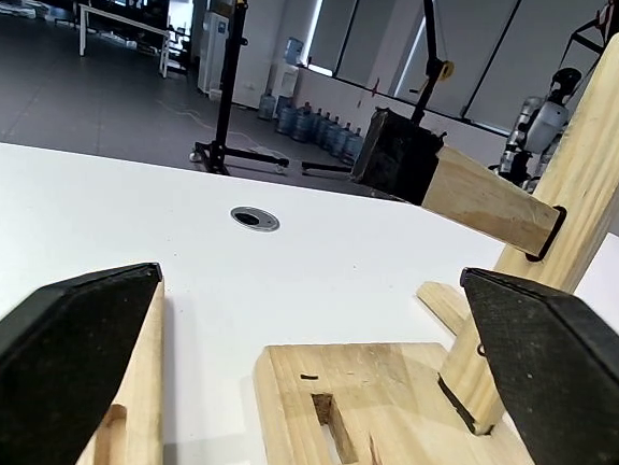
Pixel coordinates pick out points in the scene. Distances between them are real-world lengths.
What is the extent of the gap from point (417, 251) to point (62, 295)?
42.8cm

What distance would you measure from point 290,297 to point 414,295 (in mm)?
144

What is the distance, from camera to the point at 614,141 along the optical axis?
0.538ft

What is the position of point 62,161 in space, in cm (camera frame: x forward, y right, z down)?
(36.4, -26.5, -7.5)

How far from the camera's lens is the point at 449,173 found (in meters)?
0.136

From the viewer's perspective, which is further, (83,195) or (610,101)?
(83,195)

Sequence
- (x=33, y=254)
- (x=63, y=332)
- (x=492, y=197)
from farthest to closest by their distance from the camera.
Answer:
(x=33, y=254) → (x=492, y=197) → (x=63, y=332)

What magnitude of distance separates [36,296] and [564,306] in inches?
3.91

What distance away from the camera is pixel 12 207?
271 millimetres

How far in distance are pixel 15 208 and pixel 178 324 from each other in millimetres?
180

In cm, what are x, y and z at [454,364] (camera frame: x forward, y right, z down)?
(18.9, 8.6, 7.9)

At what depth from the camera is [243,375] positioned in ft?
0.635

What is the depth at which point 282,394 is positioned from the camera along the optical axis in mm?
158

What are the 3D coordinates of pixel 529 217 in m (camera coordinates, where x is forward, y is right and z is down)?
(0.164, 0.112, -0.007)

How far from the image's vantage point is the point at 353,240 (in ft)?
1.350

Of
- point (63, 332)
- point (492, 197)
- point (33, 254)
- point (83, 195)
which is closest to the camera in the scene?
point (63, 332)

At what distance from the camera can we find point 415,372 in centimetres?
19.8

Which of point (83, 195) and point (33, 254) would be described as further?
point (83, 195)

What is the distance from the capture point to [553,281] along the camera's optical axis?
17.4cm

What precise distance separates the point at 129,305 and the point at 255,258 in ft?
0.749

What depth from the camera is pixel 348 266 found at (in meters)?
0.349

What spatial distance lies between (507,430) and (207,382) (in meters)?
0.173

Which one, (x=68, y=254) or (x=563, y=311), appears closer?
(x=563, y=311)
